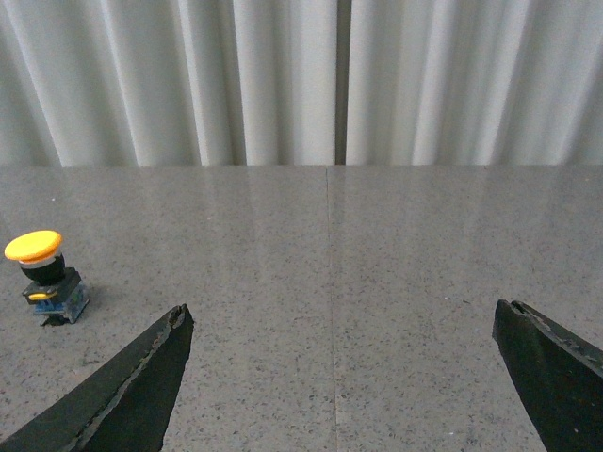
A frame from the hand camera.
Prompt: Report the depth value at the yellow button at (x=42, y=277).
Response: Approximately 30 cm.

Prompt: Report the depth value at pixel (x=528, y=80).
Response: Approximately 60 cm.

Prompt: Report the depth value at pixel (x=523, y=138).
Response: Approximately 65 cm.

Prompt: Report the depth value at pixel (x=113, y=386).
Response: Approximately 7 cm.

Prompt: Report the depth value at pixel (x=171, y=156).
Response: Approximately 68 cm.

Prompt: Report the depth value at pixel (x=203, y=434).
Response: Approximately 23 cm.

